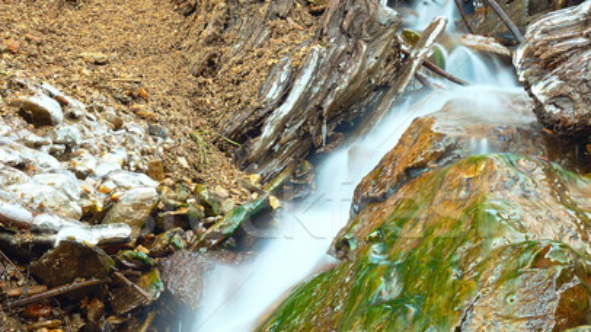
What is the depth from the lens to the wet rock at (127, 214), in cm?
394.3
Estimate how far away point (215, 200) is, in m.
4.371
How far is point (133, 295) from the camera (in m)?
3.715
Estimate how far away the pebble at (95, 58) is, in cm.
506.2
